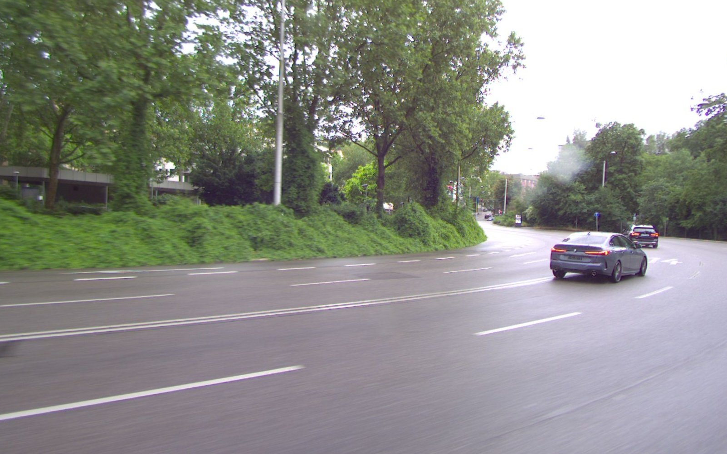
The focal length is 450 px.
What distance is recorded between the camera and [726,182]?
2050 inches

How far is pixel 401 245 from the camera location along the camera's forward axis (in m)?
26.1

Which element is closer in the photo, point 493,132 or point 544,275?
point 544,275

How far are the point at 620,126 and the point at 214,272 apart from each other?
3214 inches

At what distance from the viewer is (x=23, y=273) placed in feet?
40.5

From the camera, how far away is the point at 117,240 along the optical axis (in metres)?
16.3

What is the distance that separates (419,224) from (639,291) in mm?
18151

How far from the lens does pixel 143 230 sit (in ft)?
57.3

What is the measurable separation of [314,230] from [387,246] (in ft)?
14.8

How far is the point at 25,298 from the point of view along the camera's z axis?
8.60 meters

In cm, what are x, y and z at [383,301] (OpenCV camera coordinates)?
(40, 143, 887)

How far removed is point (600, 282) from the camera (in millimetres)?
12124

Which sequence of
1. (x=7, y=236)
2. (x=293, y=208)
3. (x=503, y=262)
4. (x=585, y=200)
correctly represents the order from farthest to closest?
(x=585, y=200) > (x=293, y=208) > (x=503, y=262) > (x=7, y=236)

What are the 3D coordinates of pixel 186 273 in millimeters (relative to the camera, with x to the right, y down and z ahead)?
(-5262, 1337, 13156)

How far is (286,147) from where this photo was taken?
25.8 m

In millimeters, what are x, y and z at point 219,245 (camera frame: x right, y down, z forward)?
(-5977, 749, 18355)

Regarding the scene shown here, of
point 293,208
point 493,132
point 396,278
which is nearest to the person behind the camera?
point 396,278

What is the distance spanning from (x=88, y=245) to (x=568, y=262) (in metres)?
15.8

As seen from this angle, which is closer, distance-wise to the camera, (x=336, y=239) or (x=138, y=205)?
(x=138, y=205)

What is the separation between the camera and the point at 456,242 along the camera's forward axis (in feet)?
107

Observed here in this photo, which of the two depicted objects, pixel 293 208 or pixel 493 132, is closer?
pixel 293 208

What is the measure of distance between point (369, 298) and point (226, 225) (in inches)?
497

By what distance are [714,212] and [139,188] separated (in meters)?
59.1
